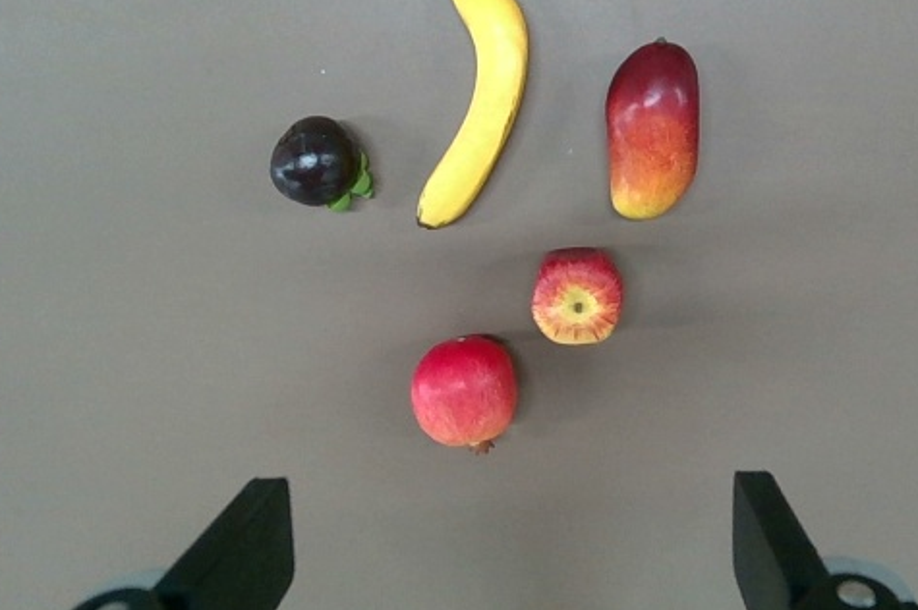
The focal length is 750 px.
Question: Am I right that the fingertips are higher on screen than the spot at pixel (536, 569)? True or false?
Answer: true

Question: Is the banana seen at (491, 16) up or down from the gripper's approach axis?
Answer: up

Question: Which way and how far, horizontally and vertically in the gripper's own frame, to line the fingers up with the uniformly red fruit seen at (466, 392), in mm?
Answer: left by 59 millimeters / down by 98 millimeters

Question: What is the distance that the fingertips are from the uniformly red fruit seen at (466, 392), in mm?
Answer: 371 millimeters

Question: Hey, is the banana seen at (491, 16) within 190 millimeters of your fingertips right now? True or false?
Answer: false

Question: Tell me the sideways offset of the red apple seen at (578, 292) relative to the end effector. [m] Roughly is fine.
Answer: right by 0.02 meters

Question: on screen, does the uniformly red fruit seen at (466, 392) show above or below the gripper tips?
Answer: above

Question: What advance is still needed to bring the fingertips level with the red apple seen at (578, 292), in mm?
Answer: 345 millimeters

